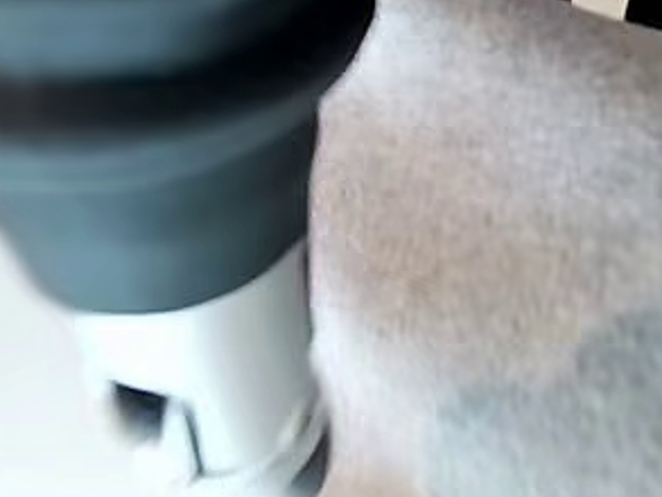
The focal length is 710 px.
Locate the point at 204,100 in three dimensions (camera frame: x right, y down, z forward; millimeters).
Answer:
(-10, -12, 56)

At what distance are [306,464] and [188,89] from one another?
0.051m

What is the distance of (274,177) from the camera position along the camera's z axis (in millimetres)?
66

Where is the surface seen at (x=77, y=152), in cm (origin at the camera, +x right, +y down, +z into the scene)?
(-1.9, -0.7, 5.5)

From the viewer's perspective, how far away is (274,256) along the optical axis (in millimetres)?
72

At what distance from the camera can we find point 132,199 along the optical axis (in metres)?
0.060

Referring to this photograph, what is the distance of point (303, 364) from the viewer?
0.083 meters

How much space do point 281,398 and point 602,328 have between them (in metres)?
0.067

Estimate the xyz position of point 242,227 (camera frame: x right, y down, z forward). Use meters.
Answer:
(-0.008, -0.002, 0.067)

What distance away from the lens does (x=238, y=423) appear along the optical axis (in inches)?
3.18

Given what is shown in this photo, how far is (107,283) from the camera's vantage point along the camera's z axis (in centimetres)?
6.5

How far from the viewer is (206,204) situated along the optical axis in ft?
0.207

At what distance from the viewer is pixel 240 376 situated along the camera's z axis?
0.078 meters

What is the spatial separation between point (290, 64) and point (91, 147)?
0.055 ft

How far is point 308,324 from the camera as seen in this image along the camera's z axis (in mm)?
82
